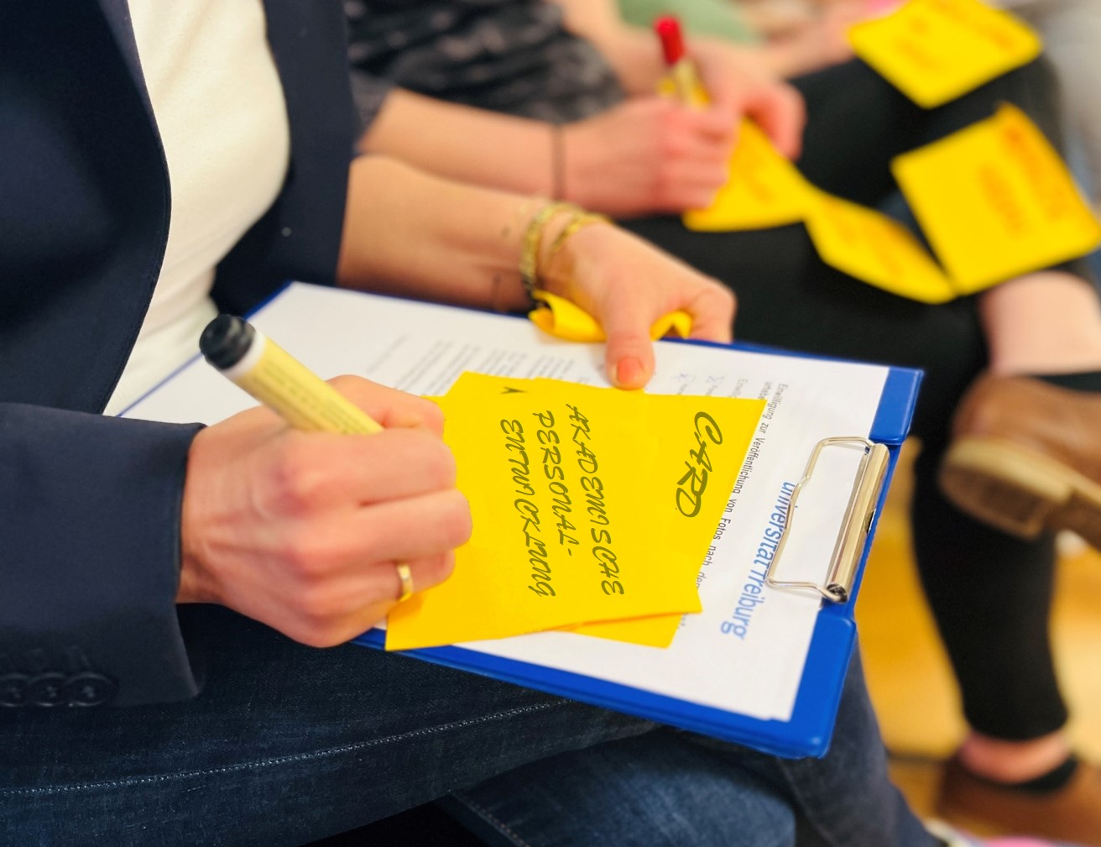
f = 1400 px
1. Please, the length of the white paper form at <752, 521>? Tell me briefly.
Roughly 32.4 centimeters.
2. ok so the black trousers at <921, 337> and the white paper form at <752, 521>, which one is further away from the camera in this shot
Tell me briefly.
the black trousers
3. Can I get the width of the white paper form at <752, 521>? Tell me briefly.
18.1 centimeters
